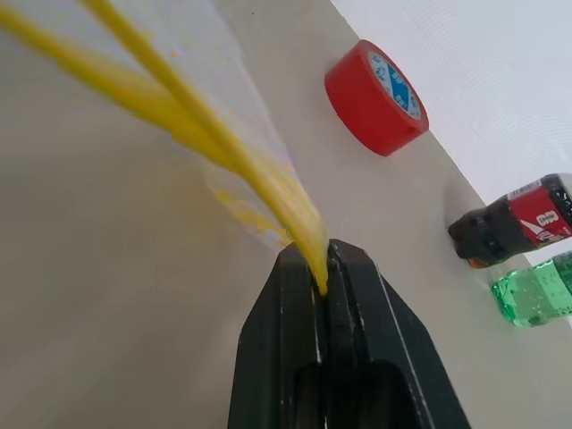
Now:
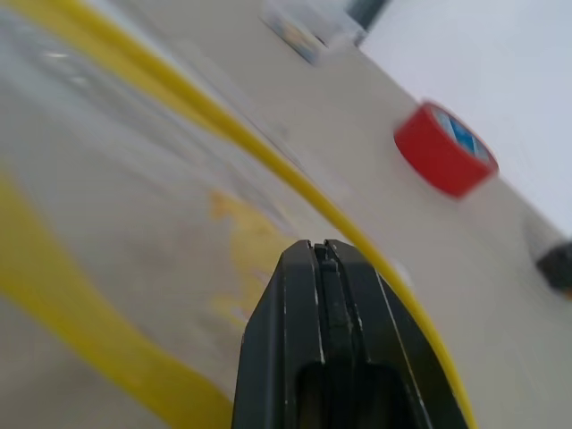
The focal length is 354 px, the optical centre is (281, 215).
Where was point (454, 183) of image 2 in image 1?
[383, 141]
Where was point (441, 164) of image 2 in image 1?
[370, 117]
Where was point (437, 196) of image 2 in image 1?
[362, 153]
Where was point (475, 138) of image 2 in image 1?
[410, 89]
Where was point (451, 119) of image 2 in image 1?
[389, 67]
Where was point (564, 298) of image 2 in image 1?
[469, 265]
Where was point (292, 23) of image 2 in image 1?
out of view
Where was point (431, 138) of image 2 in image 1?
[363, 87]
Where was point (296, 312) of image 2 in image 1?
on the gripper
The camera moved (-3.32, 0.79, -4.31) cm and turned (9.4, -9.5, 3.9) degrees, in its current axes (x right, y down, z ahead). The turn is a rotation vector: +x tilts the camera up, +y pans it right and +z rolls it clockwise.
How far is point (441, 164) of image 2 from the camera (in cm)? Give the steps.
In image 1: (370, 117)
Lens distortion: small
Corrected for the turn = (370, 117) rotated by (-9.4, 9.5, -3.9) degrees = (426, 166)
Disparity in x = 426 − 441 = -15 px
Pixels from centre = 426 − 281 = 145 px
Depth = (focal length × move right − pixels from centre × move ahead) / disparity = (354 × (-3.32) − 145 × (-4.31)) / (-15) = (-1175.28 − (-624.95)) / (-15) = -550.33 / (-15) = 36.7 cm
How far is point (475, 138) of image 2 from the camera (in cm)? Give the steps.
In image 1: (410, 89)
Lens distortion: small
Corrected for the turn = (410, 89) rotated by (-9.4, 9.5, -3.9) degrees = (466, 134)
Disparity in x = 466 − 475 = -9 px, too small to triangulate
Depth ≈ 41.2 cm
